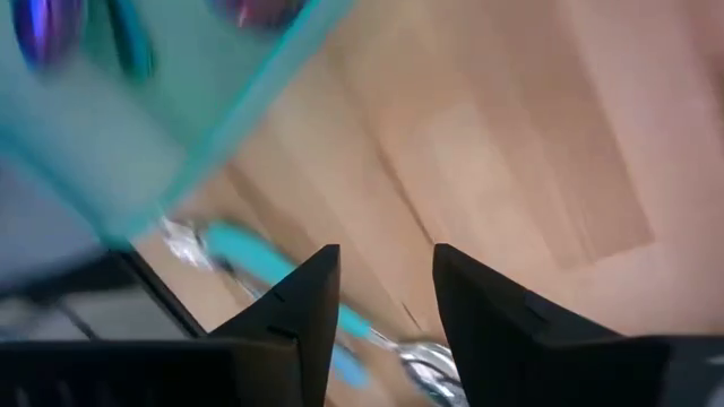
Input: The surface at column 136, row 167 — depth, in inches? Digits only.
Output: 8.5
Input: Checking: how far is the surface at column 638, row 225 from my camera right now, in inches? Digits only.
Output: 6.7
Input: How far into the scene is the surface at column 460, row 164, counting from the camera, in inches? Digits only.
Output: 7.0
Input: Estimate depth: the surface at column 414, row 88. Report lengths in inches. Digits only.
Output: 6.6
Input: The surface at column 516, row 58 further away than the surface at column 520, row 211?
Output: No.
